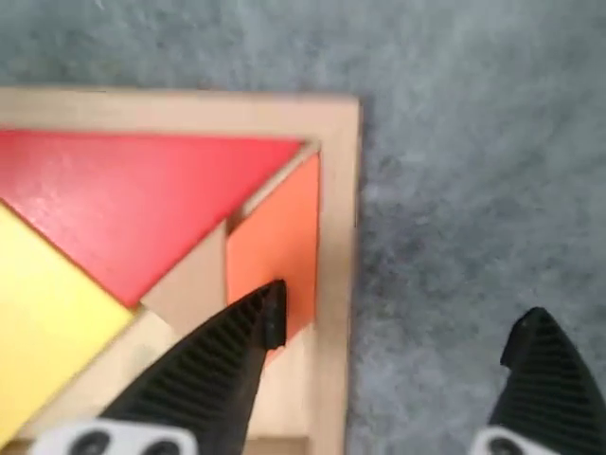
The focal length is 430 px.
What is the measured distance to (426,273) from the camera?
0.134 metres

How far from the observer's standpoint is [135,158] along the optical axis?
0.114 m

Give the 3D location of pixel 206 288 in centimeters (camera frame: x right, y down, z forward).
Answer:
(-3.1, 1.8, 12.5)

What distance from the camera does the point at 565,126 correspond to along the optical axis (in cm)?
12.6

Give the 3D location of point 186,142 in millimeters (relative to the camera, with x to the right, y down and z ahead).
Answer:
(-34, -23, 114)

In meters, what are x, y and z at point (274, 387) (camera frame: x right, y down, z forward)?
(-0.013, 0.052, 0.141)

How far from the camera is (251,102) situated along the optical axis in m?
0.113

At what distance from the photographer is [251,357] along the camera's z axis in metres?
0.100

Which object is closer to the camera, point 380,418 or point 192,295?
point 192,295

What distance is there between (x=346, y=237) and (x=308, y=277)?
16 millimetres

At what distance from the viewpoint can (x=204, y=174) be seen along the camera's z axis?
0.116 meters

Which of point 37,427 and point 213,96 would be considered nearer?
point 213,96

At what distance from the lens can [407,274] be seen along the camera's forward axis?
0.440 ft

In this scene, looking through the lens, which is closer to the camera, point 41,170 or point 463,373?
point 41,170

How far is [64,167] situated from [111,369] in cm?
6.5

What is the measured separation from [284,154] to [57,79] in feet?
0.218

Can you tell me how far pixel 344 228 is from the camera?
12.1 cm

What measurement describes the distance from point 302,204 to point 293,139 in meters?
0.018

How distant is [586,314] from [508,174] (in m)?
0.055

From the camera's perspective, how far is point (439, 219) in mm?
131

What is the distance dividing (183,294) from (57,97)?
6.2 centimetres
